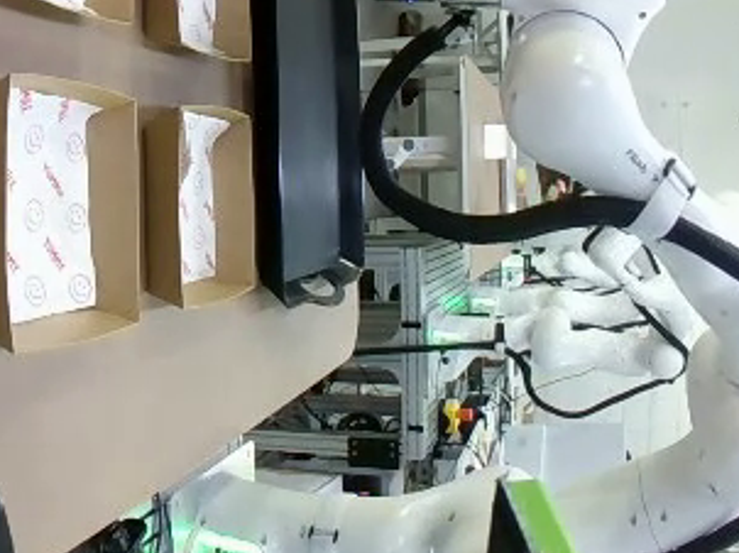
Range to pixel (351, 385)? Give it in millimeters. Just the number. 2650
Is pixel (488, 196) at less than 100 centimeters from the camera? Nope.
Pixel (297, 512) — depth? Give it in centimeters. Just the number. 102
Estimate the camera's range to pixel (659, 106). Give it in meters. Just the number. 4.51
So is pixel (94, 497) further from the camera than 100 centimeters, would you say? Nope.
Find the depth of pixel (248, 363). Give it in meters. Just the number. 0.79
